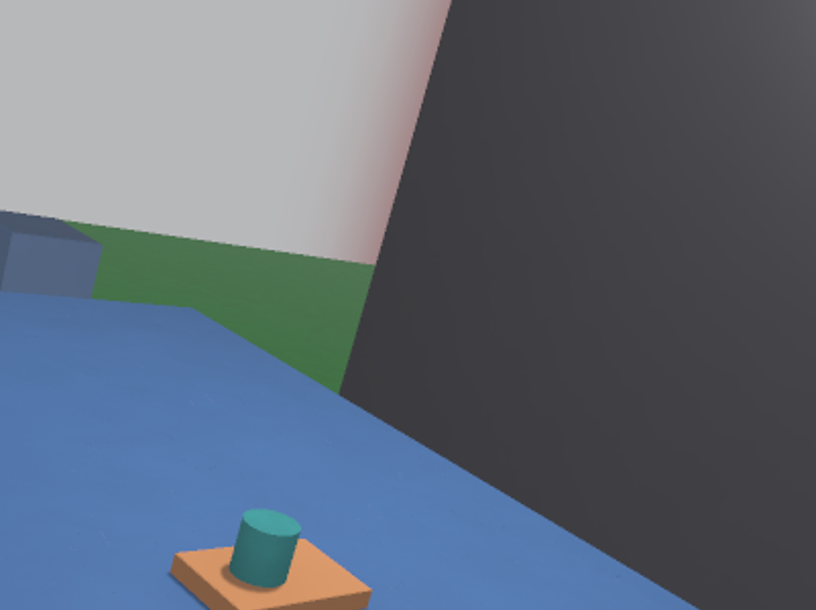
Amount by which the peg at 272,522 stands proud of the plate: 2.7 centimeters
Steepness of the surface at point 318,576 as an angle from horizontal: 0°
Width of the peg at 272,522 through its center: 2.8 centimeters
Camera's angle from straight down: 80°
